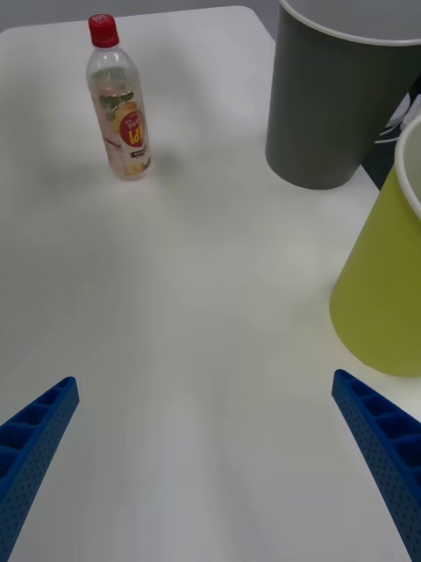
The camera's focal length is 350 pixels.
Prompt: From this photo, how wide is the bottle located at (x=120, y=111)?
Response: About 0.062 metres

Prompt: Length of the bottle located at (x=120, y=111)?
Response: About 0.206 metres

